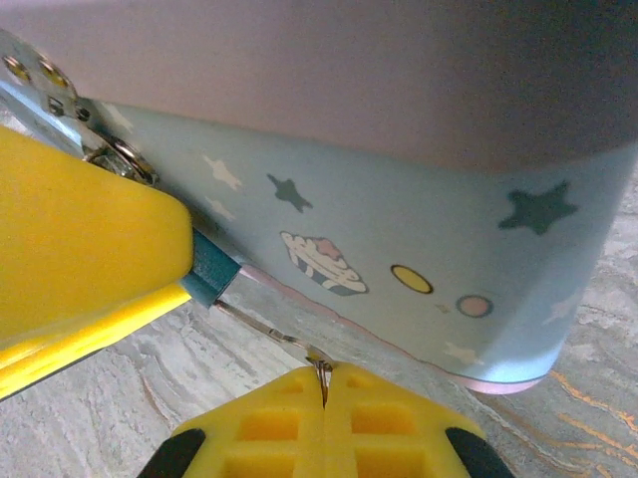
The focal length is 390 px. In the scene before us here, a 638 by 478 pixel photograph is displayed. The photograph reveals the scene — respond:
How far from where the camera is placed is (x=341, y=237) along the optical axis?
60 millimetres

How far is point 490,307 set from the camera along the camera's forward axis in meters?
0.055

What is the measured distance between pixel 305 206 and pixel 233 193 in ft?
0.054

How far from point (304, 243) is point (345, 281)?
1.1cm

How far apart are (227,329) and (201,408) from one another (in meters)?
0.034

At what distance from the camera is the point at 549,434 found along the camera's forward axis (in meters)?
0.114

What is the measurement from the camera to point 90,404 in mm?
186

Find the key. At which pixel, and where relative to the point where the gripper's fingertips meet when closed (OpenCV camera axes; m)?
(269, 334), offset (-0.021, 0.003, 0.063)

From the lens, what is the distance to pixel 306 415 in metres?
0.069

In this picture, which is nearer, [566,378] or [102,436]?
[566,378]

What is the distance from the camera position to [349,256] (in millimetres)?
63

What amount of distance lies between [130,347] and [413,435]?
0.164 meters

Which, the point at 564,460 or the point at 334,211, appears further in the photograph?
the point at 564,460

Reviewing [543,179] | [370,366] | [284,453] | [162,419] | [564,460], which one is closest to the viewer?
[543,179]

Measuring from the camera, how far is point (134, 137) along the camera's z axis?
2.84 inches

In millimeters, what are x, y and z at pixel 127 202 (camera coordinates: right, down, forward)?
(-33, -6, 66)

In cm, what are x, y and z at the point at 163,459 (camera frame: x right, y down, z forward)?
(-2.3, 3.3, 5.7)

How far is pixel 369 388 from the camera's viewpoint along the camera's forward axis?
0.078 m
